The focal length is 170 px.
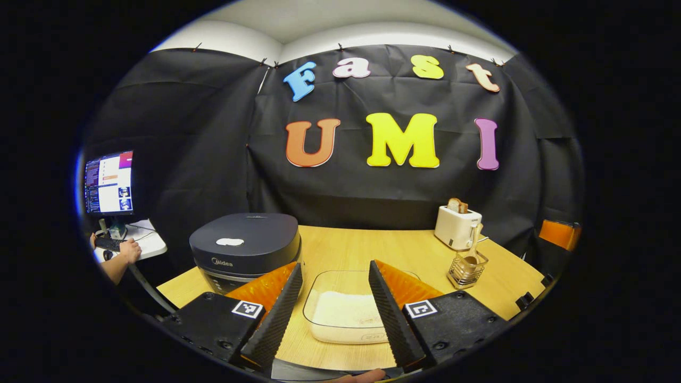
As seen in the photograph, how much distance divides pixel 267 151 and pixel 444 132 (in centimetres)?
88.3

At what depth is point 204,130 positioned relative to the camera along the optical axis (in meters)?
0.66

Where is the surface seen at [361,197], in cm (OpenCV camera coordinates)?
(9.9, 2.4, 73.9)

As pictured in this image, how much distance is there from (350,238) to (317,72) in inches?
40.94

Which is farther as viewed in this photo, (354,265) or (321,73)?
(321,73)

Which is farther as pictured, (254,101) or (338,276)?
(254,101)

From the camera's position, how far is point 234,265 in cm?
19.4

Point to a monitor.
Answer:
[109,183]

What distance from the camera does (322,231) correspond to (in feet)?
2.50

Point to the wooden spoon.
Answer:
(473, 246)

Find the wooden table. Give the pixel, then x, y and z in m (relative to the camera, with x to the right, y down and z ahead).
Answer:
(362, 250), at (0.080, 0.230, 0.554)

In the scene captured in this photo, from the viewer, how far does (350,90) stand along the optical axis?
2.292 ft

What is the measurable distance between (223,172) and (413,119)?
103.5 centimetres

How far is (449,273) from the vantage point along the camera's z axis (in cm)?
31.6

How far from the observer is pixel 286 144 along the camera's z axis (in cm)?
83.1

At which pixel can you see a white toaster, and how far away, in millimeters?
[457, 226], 446 millimeters

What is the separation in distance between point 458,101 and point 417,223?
0.68 meters

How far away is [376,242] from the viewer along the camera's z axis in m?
0.62

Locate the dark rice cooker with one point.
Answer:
(246, 249)

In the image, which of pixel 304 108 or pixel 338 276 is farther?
pixel 304 108

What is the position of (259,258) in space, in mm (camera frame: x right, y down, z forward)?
(-116, 109, 209)

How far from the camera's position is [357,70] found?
2.179 ft

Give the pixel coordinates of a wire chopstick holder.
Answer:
[466,268]
